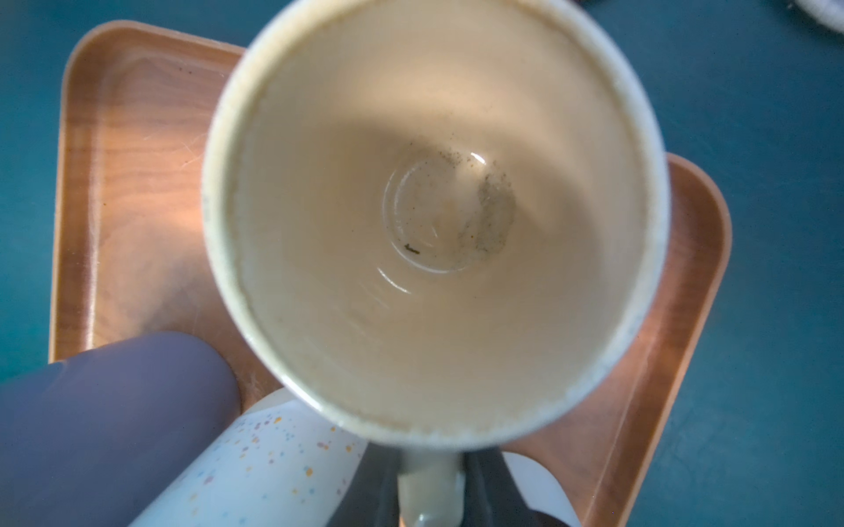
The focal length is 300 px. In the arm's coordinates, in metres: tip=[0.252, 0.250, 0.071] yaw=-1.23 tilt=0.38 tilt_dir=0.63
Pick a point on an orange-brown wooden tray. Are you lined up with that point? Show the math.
Orange-brown wooden tray: pixel (145, 75)
Going straight down, the gripper lands at: (433, 336)
Error right in the picture ≈ -0.145 m
Error up in the picture ≈ 0.123 m
Picture right, in the arm's axes = (cos(yaw), sin(yaw)) = (cos(-1.23), sin(-1.23)) = (0.334, -0.942)
Picture up, in the arm's axes = (-sin(yaw), cos(yaw)) = (0.942, 0.334)
Move = error right × picture right + error up × picture up = -0.145 × (0.334, -0.942) + 0.123 × (0.942, 0.334) = (0.067, 0.178) m
New position = tip + move = (0.252, 0.250) + (0.067, 0.178) = (0.319, 0.428) m
Distance to move = √(0.067² + 0.178²) = 0.190 m
Lined up (within 0.02 m)? 0.190 ≥ 0.02, so no
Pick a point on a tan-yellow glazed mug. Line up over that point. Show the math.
Tan-yellow glazed mug: pixel (435, 174)
Going straight down, the gripper lands at: (433, 336)
Error right in the picture ≈ 0.003 m
Error up in the picture ≈ 0.073 m
Picture right, in the arm's axes = (cos(yaw), sin(yaw)) = (cos(-1.23), sin(-1.23)) = (0.334, -0.942)
Picture up, in the arm's axes = (-sin(yaw), cos(yaw)) = (0.942, 0.334)
Move = error right × picture right + error up × picture up = 0.003 × (0.334, -0.942) + 0.073 × (0.942, 0.334) = (0.070, 0.022) m
New position = tip + move = (0.252, 0.250) + (0.070, 0.022) = (0.322, 0.272) m
Distance to move = √(0.070² + 0.022²) = 0.073 m
Lined up before moving (within 0.02 m)? 0.073 ≥ 0.02, so no
